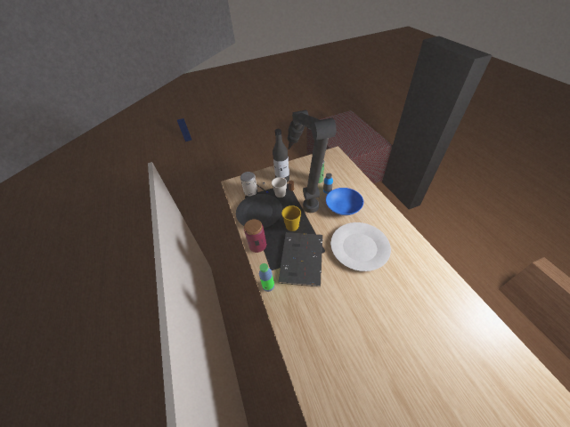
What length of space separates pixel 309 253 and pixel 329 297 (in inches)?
7.76

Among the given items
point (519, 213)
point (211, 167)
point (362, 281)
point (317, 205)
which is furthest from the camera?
point (211, 167)

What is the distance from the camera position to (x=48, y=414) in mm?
1471

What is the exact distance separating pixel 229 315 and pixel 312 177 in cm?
119.3

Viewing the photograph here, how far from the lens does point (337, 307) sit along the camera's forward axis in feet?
3.17

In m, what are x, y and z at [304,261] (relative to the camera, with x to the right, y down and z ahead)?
(0.079, 0.197, 1.088)

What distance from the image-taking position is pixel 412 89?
1.81 m

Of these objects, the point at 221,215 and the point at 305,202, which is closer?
the point at 305,202

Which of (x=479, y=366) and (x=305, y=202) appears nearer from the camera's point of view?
(x=479, y=366)

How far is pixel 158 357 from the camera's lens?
162.8 centimetres

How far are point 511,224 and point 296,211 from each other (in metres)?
1.99

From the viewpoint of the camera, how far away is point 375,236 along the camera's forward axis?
1.15 meters

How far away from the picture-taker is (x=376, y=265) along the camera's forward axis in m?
1.05

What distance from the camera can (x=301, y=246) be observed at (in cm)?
113.4

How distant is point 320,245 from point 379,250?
249 millimetres

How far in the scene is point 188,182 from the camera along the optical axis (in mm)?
2687

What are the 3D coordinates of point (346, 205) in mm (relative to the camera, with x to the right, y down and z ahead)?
(298, -37, 1284)
